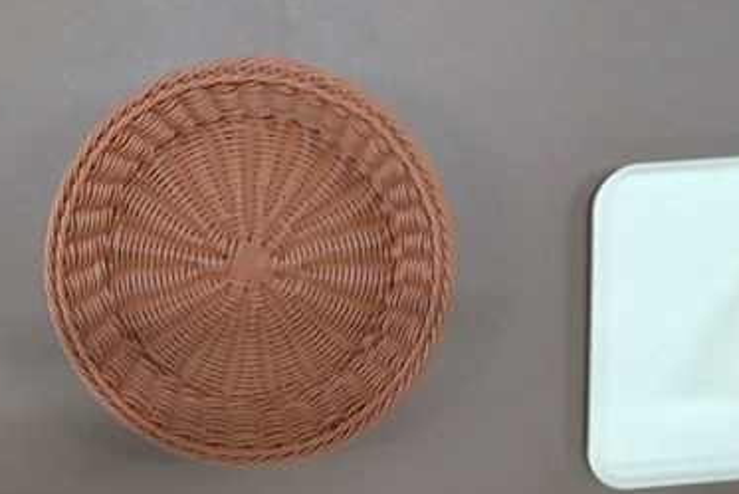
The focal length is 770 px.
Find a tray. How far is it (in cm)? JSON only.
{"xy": [686, 409], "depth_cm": 63.1}
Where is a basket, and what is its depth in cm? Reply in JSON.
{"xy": [250, 270], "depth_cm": 58.9}
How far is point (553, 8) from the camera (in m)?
0.567
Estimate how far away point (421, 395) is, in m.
0.626
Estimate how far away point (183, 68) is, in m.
0.570
